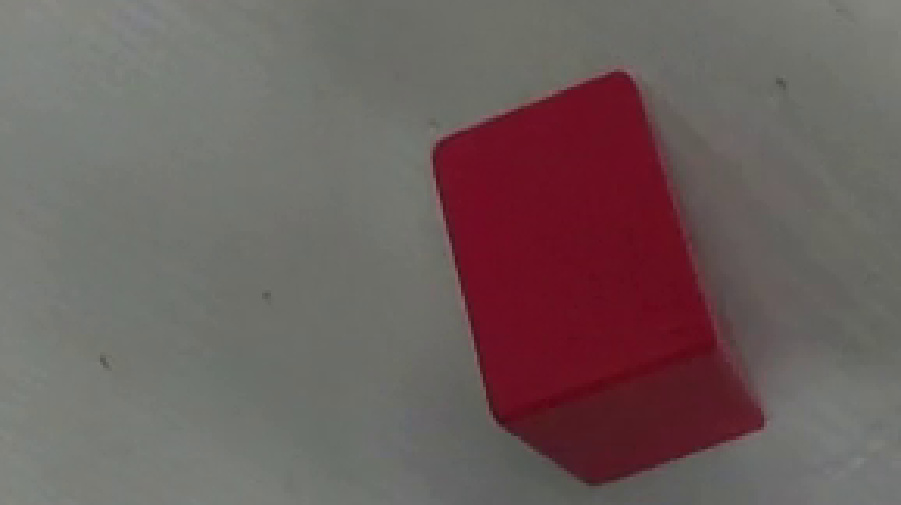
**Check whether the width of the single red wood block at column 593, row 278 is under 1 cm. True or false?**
false

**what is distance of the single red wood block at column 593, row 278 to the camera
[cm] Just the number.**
15.0

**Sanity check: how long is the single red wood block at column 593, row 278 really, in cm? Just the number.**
5.4

